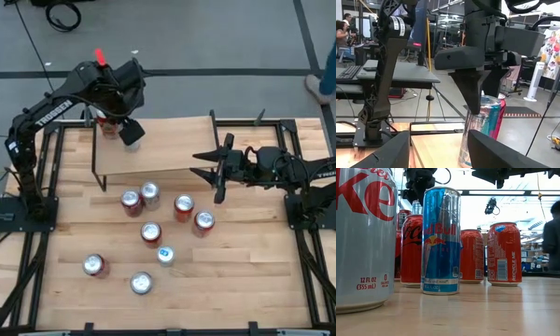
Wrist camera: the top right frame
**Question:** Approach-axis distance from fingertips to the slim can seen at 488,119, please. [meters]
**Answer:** 0.190 meters

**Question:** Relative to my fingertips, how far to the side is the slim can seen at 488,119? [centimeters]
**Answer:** right 10.0 centimeters

